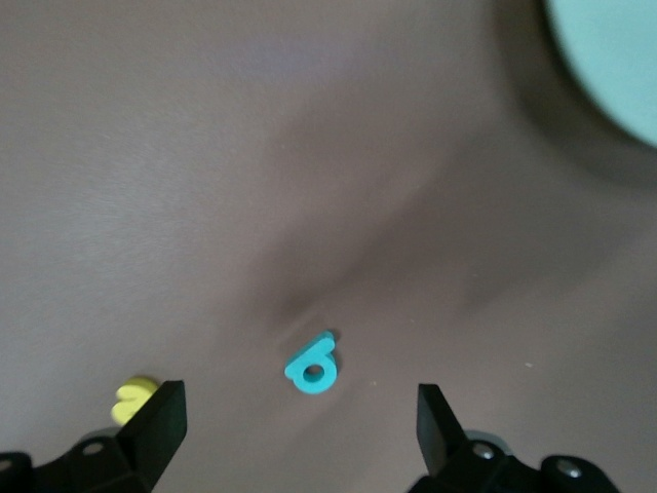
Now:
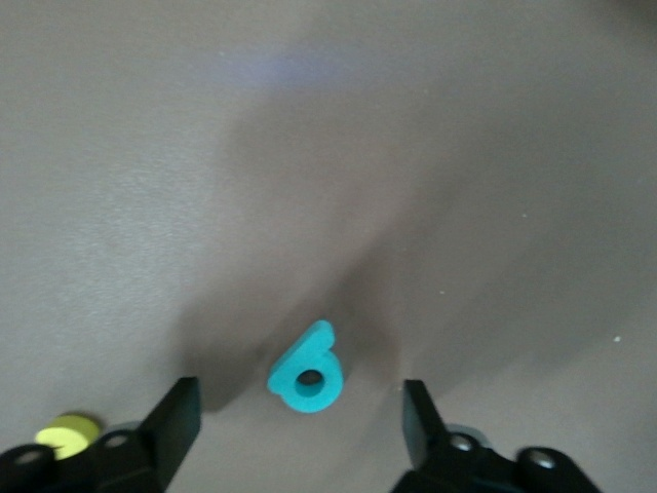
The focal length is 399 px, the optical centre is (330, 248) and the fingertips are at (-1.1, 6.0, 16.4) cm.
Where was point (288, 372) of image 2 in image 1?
[299, 364]
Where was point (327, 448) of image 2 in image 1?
[320, 419]
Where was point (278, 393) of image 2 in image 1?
[291, 378]
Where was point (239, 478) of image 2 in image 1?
[254, 435]
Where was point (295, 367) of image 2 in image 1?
[305, 361]
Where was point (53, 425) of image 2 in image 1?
[128, 384]
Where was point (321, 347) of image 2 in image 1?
[325, 350]
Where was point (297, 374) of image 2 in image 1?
[305, 366]
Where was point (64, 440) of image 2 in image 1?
[137, 395]
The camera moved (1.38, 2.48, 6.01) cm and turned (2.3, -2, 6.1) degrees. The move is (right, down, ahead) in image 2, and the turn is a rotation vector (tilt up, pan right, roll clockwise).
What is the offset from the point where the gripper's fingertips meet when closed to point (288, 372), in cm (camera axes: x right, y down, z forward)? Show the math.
In image 1: (299, 364)
Lens distortion: small
With the camera's turn undone = (299, 364) rotated by (-2.3, 2, -6.1) degrees = (326, 383)
Disparity in x = 326 − 288 = 38 px
Pixels from centre = 326 − 330 = -4 px
Depth = (focal length × move right − pixels from centre × move ahead) / disparity = (399 × 1.38 − (-4) × 6.01) / 38 = (550.62 − (-24.04)) / 38 = 574.66 / 38 = 15.1 cm
Right of the camera = (x − centre x) × depth / focal length = (288 − 330) × 15.1 / 399 = -1.6 cm
Down from the camera = (y − centre y) × depth / focal length = (372 − 248) × 15.1 / 399 = 4.7 cm
Offset = (right, down, depth) − fingertips = (-1.6, 4.7, 15.1) − (-1.1, 6.0, 16.4) = (-0.5, -1.3, -1.3) cm
Would closing now pinch that exact spot? maybe
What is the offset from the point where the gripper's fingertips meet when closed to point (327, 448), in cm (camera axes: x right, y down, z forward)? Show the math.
In image 1: (320, 419)
Lens distortion: small
With the camera's turn undone = (320, 419) rotated by (-2.3, 2, -6.1) degrees = (353, 438)
Disparity in x = 353 − 327 = 26 px
Pixels from centre = 353 − 330 = 23 px
Depth = (focal length × move right − pixels from centre × move ahead) / disparity = (399 × 1.38 − 23 × 6.01) / 26 = (550.62 − 138.23) / 26 = 412.39 / 26 = 15.9 cm
Right of the camera = (x − centre x) × depth / focal length = (327 − 330) × 15.9 / 399 = -0.1 cm
Down from the camera = (y − centre y) × depth / focal length = (448 − 248) × 15.9 / 399 = 8.0 cm
Offset = (right, down, depth) − fingertips = (-0.1, 8.0, 15.9) − (-1.1, 6.0, 16.4) = (1.0, 2.0, -0.5) cm
Would closing now pinch that exact spot? no
